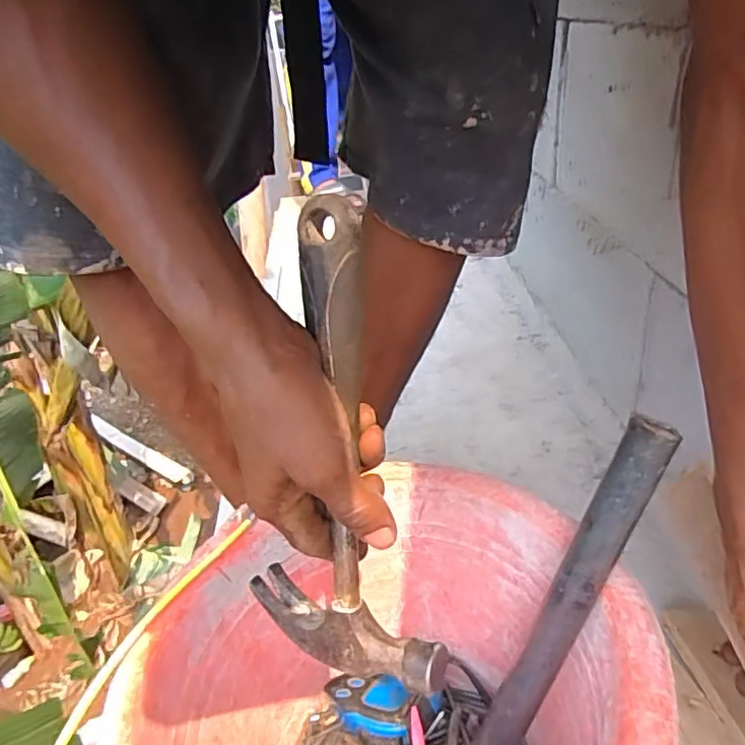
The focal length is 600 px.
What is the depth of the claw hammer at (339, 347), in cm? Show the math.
Edges: (323, 192), (421, 694)
Actual span parallel to the image plane ≈ 27.7 cm
Apparent span = √((421 − 323)² + (694 − 192)²) = 511 px
Distance = focal length × actual span / apparent span = 600 × 27.7 / 511 = 32.5 cm
